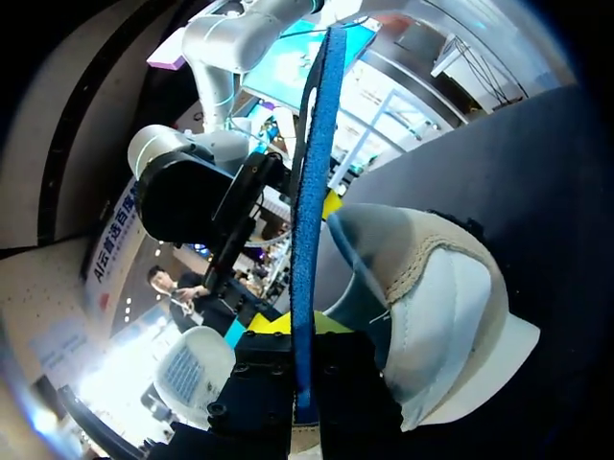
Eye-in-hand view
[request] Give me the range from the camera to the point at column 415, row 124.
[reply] 254.1 centimetres.
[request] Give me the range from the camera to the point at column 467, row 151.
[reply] 18.3 centimetres.
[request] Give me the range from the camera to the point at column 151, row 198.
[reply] 10.7 centimetres.
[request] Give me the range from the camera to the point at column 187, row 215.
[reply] 14.3 centimetres.
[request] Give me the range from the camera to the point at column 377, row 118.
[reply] 189.6 centimetres.
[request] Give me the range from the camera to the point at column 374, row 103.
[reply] 296.2 centimetres.
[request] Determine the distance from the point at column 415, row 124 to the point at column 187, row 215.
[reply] 350.2 centimetres.
